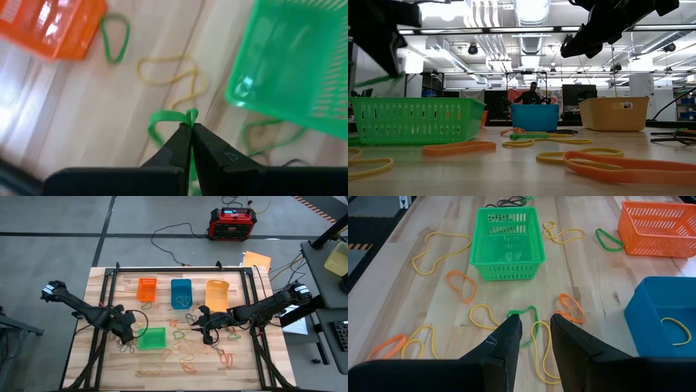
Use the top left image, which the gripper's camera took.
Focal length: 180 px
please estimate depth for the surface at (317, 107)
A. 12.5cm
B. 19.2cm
B
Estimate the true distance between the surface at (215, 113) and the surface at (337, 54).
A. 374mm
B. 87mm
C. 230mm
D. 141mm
D
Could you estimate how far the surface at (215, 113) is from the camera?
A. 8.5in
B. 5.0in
A
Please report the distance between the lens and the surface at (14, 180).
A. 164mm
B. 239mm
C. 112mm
B
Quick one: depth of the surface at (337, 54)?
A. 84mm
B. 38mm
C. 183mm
C
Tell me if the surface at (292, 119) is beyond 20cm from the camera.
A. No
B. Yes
A
